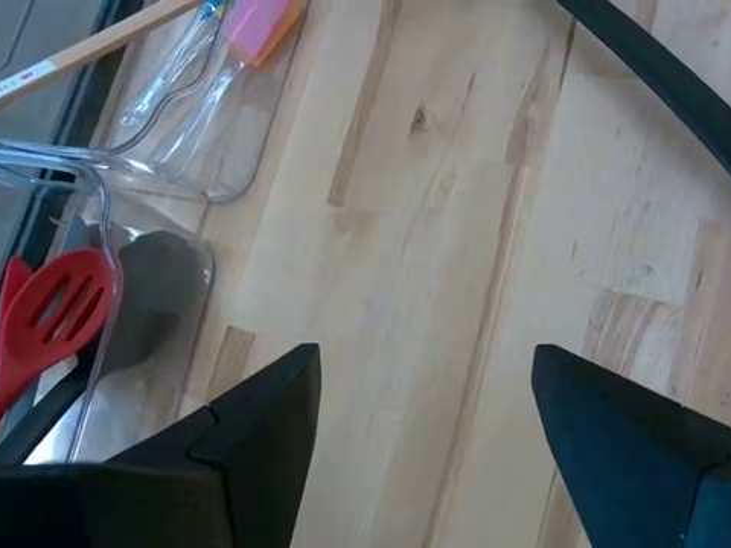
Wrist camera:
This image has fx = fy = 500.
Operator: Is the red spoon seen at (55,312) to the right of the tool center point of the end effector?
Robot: no
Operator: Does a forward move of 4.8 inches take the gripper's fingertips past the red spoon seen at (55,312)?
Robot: no
